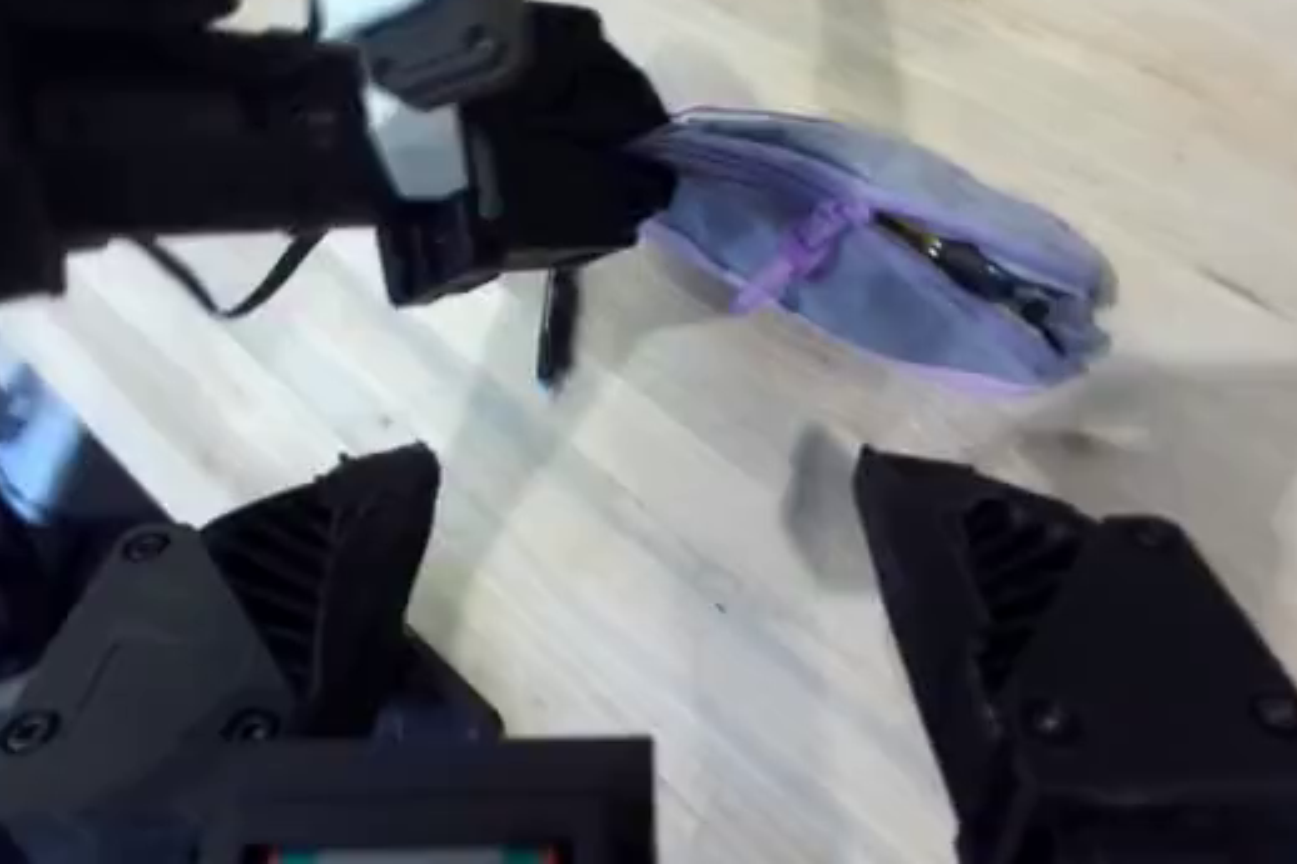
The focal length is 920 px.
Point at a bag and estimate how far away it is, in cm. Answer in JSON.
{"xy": [847, 229], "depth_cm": 34.3}
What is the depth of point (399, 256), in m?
0.312
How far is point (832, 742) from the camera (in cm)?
43.4
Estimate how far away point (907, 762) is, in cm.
41.9
